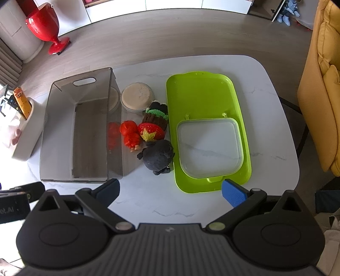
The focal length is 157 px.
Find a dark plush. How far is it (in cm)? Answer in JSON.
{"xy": [158, 157], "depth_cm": 39.3}
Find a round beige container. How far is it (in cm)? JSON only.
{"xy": [137, 96], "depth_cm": 45.9}
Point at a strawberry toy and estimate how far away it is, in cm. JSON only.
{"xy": [151, 129], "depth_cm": 41.2}
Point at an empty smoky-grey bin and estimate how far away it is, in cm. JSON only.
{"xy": [78, 132], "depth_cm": 46.1}
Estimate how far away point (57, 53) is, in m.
1.046
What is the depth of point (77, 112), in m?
0.474
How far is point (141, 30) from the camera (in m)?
1.111
